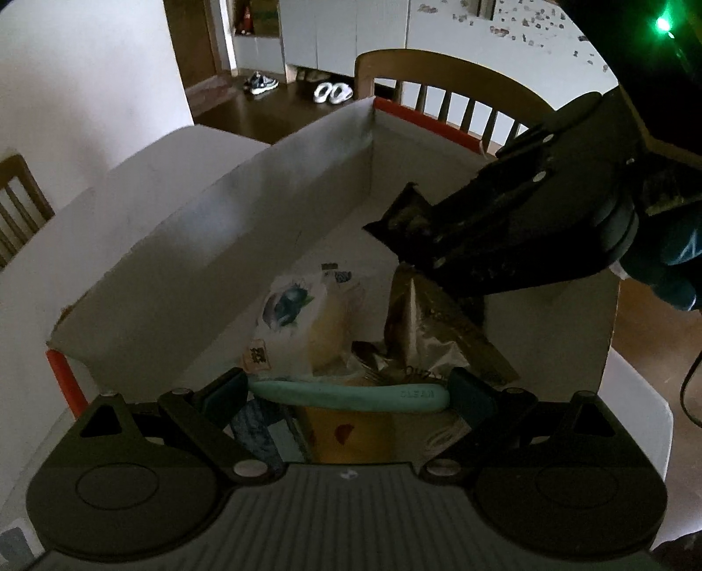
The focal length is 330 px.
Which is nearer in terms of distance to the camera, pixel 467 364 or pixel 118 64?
pixel 467 364

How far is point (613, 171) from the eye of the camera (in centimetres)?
6.8

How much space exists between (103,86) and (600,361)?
120.3cm

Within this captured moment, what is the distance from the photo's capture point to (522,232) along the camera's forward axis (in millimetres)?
94

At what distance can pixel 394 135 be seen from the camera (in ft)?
0.767

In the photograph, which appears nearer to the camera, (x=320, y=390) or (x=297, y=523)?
(x=297, y=523)

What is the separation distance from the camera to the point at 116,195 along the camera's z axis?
1.087 ft

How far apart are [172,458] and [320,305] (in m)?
0.135

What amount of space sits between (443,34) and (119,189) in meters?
1.649

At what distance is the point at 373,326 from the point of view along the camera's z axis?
20.8 centimetres

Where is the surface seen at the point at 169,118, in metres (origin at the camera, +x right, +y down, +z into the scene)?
(-0.629, -0.626, 0.918)

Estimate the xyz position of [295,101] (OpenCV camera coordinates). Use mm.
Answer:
(-355, -1313, 1936)

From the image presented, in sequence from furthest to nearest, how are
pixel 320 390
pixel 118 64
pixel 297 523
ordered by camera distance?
pixel 118 64, pixel 320 390, pixel 297 523

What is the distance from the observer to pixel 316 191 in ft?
0.780

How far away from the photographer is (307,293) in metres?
0.195

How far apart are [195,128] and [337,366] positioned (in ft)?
1.392

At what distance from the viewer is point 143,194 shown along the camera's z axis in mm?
327

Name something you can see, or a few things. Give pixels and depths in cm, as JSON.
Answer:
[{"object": "dark snack packet", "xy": [404, 215], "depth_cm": 19.4}, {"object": "brownish foil packet", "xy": [421, 334], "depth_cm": 17.4}, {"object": "white cardboard box", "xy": [228, 229], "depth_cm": 18.7}, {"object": "white tabletop", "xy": [145, 163], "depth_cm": 36.4}]
